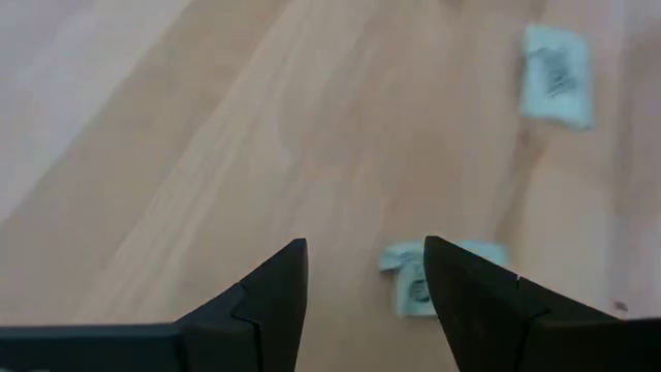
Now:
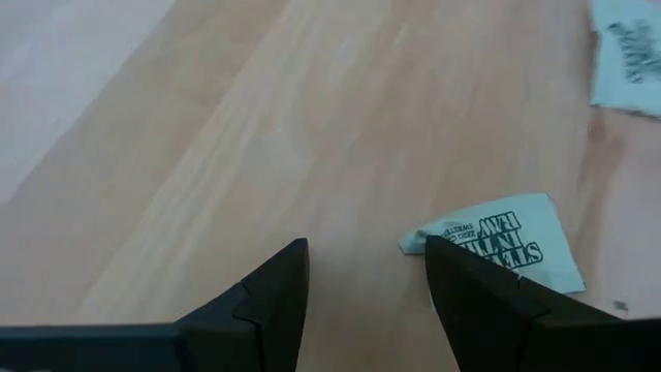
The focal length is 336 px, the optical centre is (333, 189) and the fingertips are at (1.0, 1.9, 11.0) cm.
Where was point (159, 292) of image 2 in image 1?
[155, 291]
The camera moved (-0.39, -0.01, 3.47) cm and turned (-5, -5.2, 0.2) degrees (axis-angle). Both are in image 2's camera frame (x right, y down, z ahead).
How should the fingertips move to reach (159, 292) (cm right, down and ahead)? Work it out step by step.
Same point in image 1: (155, 291)
Lens distortion: small
Corrected for the turn = (155, 291) rotated by (5, 5.2, -0.2) degrees = (196, 257)
Disparity in x = 196 - 159 = 37 px
Pixels from centre = 196 - 333 = -137 px
Depth = (focal length · move right - pixels from centre · move ahead) / disparity = (336 · (-0.39) - (-137) · 3.47) / 37 = (-131.04 - (-475.39)) / 37 = 344.35 / 37 = 9.3 cm
Right of the camera = (x - centre x) · depth / focal length = (159 - 333) · 9.3 / 336 = -4.8 cm
Down from the camera = (y - centre y) · depth / focal length = (292 - 189) · 9.3 / 336 = 2.9 cm
Offset = (right, down, depth) - fingertips = (-4.8, 2.9, 9.3) - (1.0, 1.9, 11.0) = (-5.8, 1.0, -1.7) cm
Would closing now pinch that exact spot? no
